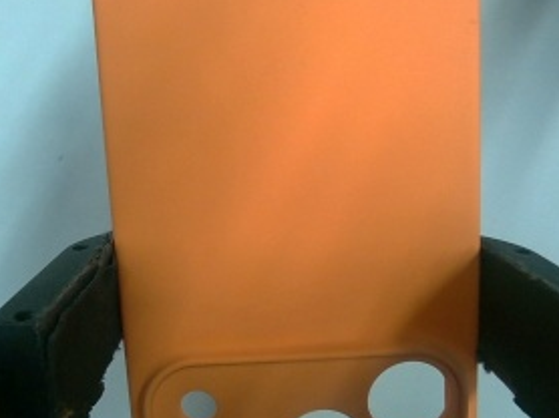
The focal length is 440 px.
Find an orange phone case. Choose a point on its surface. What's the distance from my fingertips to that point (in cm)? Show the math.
Where the fingertips would meet: at (292, 260), depth ≈ 11.4 cm
Orange phone case: at (292, 95), depth ≈ 7.7 cm
Forward = object depth - fingertip depth = 7.7 - 11.4 = -3.7 cm
Right of the fingertips ≈ -0.3 cm
Down from the fingertips ≈ -3.1 cm
Straight-line distance = √(forward² + right² + down²) = √((-3.7)² + (-0.3)² + (-3.1)²) = 4.8 cm
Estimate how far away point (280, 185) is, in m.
0.078
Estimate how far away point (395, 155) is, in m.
0.077
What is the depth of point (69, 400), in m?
0.066
